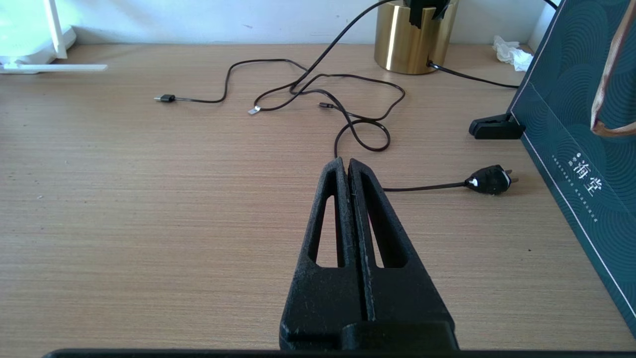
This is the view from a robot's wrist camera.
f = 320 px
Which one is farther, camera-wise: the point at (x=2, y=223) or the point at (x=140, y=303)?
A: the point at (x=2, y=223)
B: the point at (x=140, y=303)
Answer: A
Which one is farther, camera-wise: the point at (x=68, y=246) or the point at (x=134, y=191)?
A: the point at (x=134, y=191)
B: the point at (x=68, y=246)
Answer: A
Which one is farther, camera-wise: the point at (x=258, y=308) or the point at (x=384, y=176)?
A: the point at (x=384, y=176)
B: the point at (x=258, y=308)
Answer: A
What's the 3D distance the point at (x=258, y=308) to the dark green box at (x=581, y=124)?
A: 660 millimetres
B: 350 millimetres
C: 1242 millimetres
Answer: B
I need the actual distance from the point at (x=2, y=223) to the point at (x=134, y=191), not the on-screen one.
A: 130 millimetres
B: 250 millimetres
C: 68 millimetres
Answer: A
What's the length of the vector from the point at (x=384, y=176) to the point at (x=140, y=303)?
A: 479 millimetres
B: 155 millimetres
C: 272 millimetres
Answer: C
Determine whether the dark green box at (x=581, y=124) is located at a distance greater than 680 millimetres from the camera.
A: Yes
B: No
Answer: B
